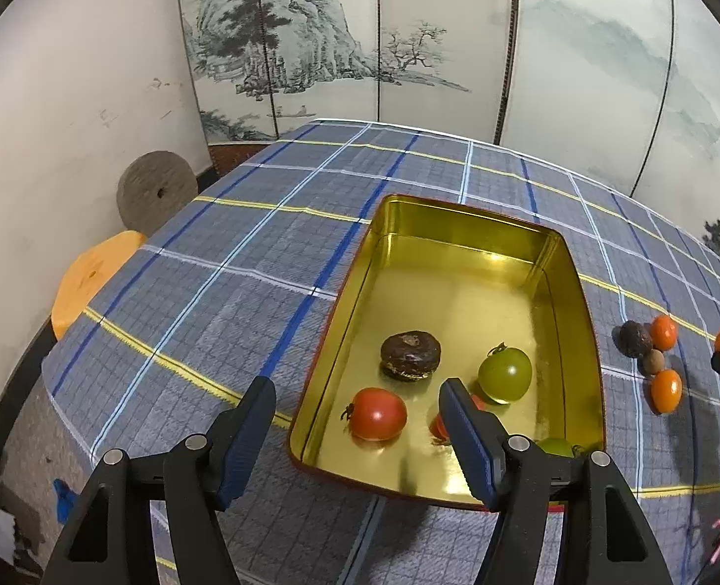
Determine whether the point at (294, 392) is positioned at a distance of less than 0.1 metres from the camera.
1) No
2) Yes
1

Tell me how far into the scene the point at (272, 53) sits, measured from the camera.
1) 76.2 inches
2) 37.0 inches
2

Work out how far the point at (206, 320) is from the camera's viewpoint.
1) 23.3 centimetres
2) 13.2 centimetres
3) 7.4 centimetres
1

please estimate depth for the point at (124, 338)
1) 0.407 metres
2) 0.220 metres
2

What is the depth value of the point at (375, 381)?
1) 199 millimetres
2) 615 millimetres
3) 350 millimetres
1

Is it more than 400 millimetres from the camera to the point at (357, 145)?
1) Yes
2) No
1

